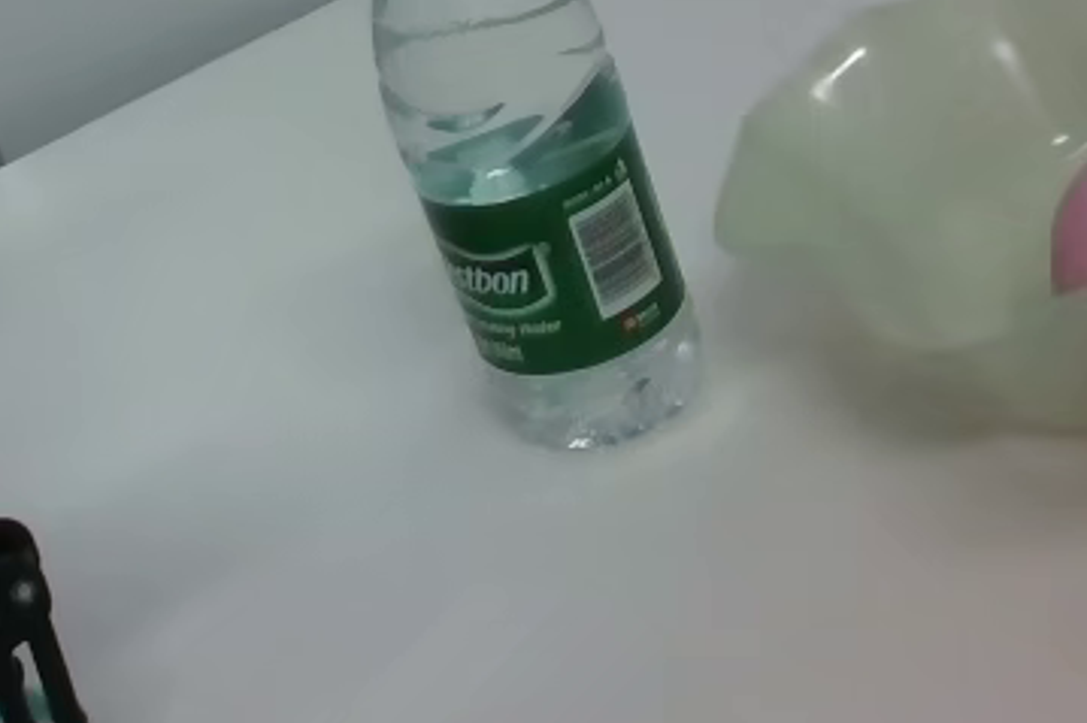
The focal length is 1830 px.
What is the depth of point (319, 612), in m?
0.476
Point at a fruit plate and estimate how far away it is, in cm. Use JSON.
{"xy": [903, 170], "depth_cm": 51.5}
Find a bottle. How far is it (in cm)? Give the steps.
Location: (507, 110)
Edges: (404, 157), (618, 80)
Size in the image = √((618 - 404)² + (157 - 80)²) = 227 px
True size ≈ 5.7 cm
Depth = focal length × true size / size in the image = 1830 × 5.7 / 227 = 46.0 cm
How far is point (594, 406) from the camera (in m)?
0.486
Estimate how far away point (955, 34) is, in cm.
53.0
